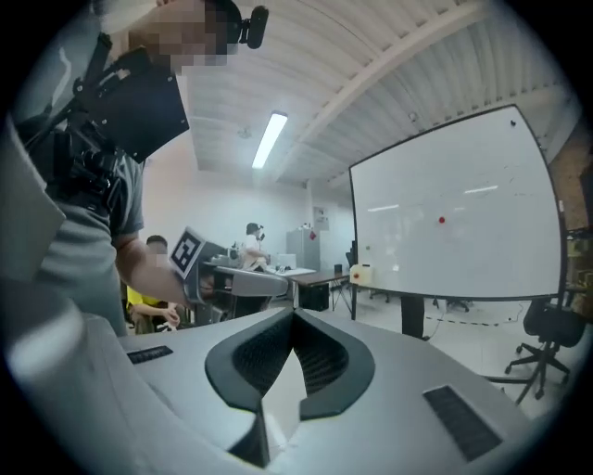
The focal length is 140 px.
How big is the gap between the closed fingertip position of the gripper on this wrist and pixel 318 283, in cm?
185.5

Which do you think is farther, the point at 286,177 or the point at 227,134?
the point at 286,177

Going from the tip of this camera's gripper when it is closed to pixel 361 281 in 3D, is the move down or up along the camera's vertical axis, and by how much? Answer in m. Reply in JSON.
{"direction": "down", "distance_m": 0.285}

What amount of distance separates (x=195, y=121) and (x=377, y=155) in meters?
3.090

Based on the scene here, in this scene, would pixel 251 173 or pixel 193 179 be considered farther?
pixel 251 173

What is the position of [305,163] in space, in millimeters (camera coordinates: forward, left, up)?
(3686, -338, 2011)

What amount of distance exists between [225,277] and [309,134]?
292.3 centimetres

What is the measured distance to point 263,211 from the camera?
386.4 cm

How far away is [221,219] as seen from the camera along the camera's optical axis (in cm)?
331.9

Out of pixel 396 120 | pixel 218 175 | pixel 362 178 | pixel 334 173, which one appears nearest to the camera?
pixel 362 178

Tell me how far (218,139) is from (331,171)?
127.13 inches

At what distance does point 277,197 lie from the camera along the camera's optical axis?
4150mm

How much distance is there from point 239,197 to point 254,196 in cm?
41.8

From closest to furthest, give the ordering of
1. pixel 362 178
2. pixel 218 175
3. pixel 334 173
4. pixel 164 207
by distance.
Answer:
pixel 362 178
pixel 164 207
pixel 218 175
pixel 334 173

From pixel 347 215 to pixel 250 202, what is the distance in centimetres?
363.0

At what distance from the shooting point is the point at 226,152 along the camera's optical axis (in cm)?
296.9

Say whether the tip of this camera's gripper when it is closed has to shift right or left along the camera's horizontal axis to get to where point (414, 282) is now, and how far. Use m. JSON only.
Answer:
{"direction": "right", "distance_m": 0.794}

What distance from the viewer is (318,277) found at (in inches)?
82.13

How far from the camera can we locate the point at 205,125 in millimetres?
2045

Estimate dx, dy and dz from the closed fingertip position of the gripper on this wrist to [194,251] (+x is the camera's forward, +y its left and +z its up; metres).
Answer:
(0.091, 0.152, 0.027)

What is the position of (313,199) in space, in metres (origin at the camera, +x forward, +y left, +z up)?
(4.516, -0.670, 1.169)

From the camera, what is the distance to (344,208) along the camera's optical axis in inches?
204.24

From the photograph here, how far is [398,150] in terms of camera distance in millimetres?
831

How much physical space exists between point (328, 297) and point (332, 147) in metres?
3.540

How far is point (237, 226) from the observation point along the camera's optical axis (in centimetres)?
348.3

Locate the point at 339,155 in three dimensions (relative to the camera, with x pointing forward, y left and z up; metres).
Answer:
(3.283, -1.208, 2.088)

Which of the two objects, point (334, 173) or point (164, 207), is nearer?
point (164, 207)
